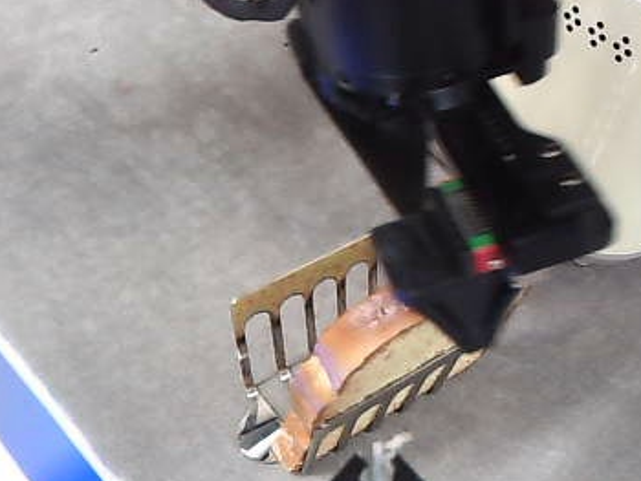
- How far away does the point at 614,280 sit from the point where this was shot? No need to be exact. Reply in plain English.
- Depth: 0.46 m.
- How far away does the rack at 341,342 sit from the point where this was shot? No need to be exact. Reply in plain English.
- Depth: 0.28 m.
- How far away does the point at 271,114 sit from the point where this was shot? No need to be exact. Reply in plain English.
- Depth: 0.53 m.
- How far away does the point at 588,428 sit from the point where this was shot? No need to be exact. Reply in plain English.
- Depth: 0.40 m.
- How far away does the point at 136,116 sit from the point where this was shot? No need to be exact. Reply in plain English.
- Depth: 0.52 m.
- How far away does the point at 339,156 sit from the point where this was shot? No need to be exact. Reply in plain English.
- Depth: 0.51 m.
